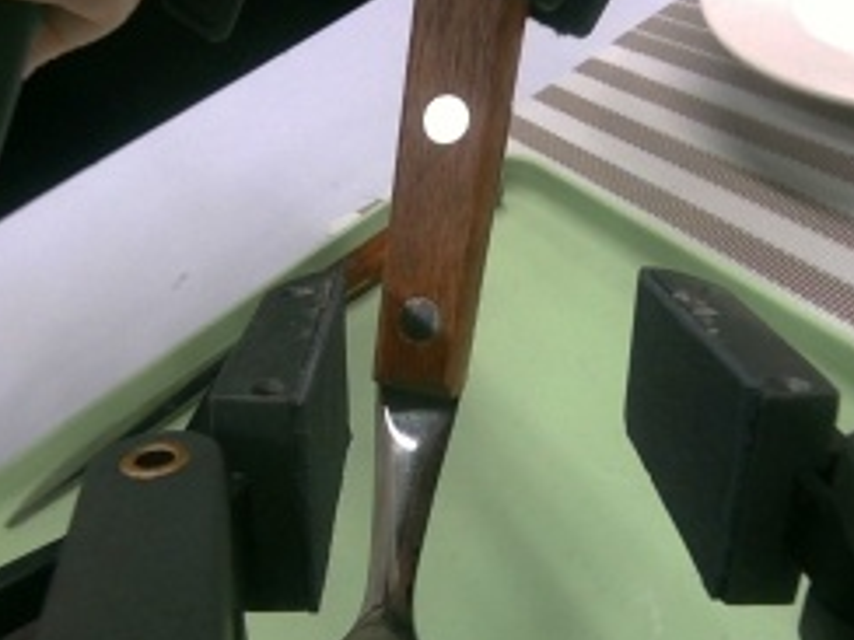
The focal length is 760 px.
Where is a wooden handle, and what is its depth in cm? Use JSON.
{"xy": [470, 8], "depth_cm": 9.0}
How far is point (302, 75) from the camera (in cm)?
41.1
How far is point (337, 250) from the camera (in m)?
0.28
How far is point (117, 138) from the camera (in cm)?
43.2
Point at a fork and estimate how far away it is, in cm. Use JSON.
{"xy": [425, 372], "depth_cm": 9.7}
